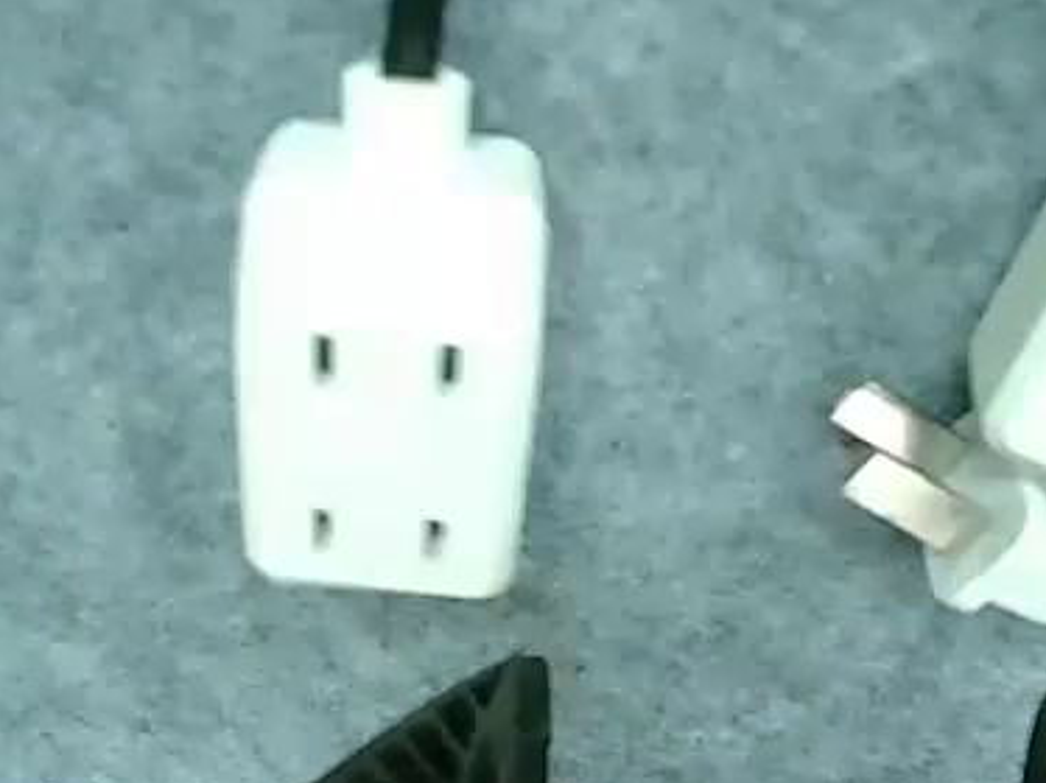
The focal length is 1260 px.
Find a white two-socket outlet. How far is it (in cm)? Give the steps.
Position in the image: (392, 353)
Edge pixels: (248, 185), (544, 199)
Size in pixels = sqrt((544 - 248)^2 + (199 - 185)^2) = 296 px
Physical size: about 2.8 cm
Depth = focal length * physical size / size in pixels = 1260 * 2.8 / 296 = 11.9 cm
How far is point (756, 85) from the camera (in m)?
0.127
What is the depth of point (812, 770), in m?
0.176
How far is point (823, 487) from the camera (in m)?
0.151
